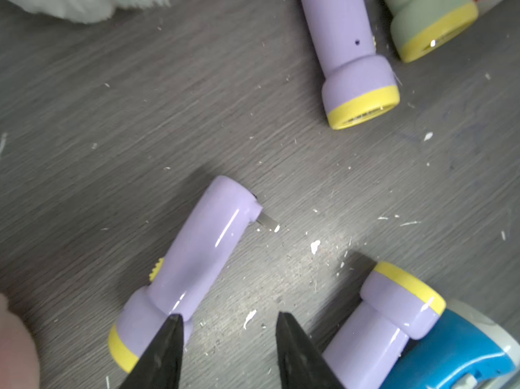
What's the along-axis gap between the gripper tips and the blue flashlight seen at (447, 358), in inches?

1.4

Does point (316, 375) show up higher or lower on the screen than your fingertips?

lower

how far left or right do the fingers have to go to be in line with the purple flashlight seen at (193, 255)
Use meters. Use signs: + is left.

+0.019

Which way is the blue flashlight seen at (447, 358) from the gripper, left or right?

right

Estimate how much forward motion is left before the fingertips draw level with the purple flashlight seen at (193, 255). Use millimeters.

44

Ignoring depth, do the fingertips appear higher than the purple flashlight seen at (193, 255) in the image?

no

